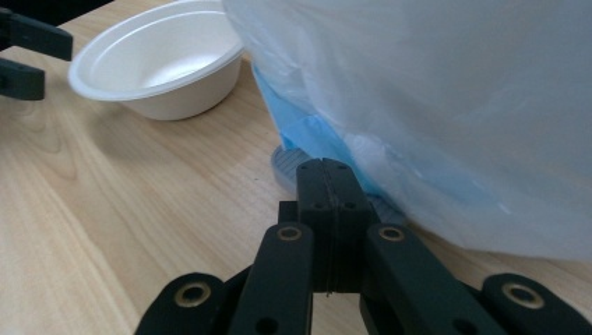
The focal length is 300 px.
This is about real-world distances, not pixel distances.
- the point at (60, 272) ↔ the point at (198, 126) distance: 4.6 inches
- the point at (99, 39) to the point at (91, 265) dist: 6.8 inches
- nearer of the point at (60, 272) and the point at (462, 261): The point at (462, 261)
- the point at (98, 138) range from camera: 8.9 inches
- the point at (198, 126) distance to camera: 8.6 inches
